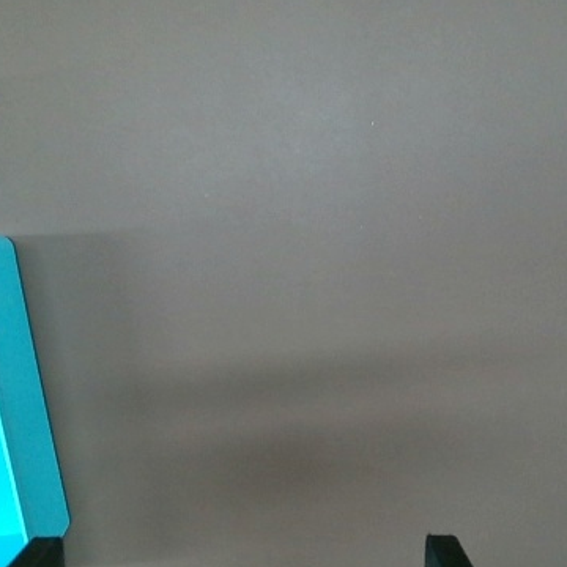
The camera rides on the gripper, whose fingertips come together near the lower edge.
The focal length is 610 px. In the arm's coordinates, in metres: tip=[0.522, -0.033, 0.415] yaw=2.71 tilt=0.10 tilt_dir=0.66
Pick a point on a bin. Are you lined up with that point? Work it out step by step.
Bin: pixel (14, 388)
Going straight down, the gripper lands at: (295, 301)
Error right in the picture ≈ -0.246 m
Error up in the picture ≈ -0.063 m
Picture right, in the arm's axes = (cos(yaw), sin(yaw)) = (cos(2.71), sin(2.71)) = (-0.908, 0.418)
Picture up, in the arm's axes = (-sin(yaw), cos(yaw)) = (-0.418, -0.908)
Move = error right * picture right + error up * picture up = -0.246 * (-0.908, 0.418) + (-0.063) * (-0.418, -0.908) = (0.250, -0.046) m
Goal = tip + move = (0.522, -0.033) + (0.250, -0.046) = (0.772, -0.079) m
Length of the move = sqrt(0.250^2 + (-0.046)^2) = 0.254 m
Lined up (within 0.02 m)? 0.254 >= 0.02, so no
